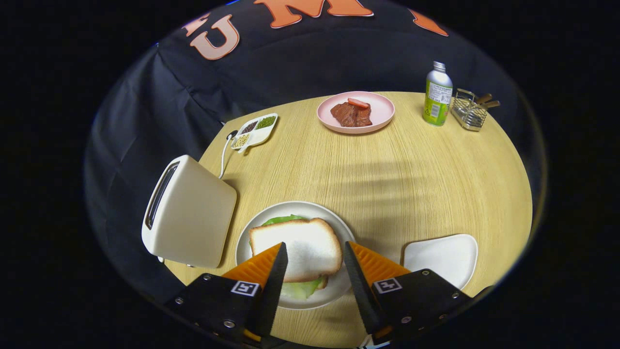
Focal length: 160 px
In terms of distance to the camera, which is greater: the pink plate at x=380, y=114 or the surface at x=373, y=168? It would be the pink plate at x=380, y=114.
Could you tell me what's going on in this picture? A two-fingered gripper is positioned over a sandwich on a plate, on a wooden table set with other food and kitchen items.
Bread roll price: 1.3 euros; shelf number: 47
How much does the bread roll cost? 1.3 euros
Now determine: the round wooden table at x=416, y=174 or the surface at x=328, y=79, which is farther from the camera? That would be the surface at x=328, y=79.
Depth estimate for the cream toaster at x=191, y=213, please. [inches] Estimated at 8.0 inches.
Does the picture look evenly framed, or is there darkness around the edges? Dark around the edges
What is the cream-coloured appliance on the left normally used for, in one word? Toasting
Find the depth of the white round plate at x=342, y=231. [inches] Around 8.3 inches.
